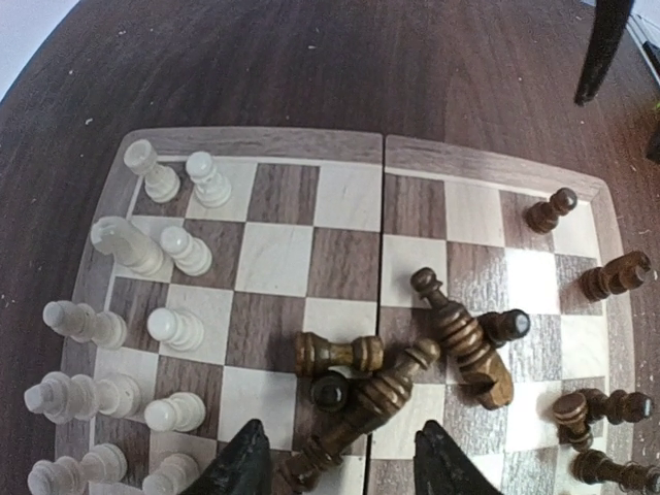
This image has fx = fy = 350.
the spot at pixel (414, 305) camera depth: 5.4 in
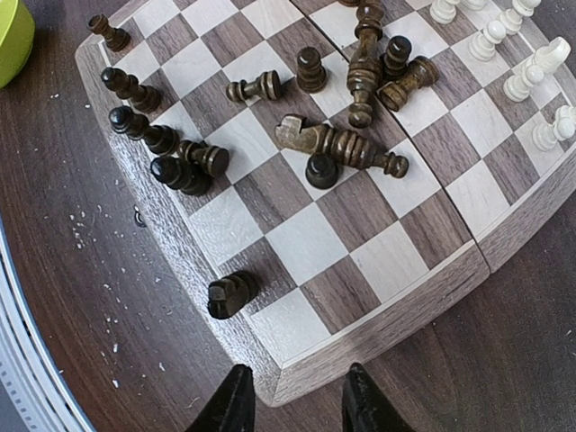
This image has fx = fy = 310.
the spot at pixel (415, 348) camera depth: 6.4 in
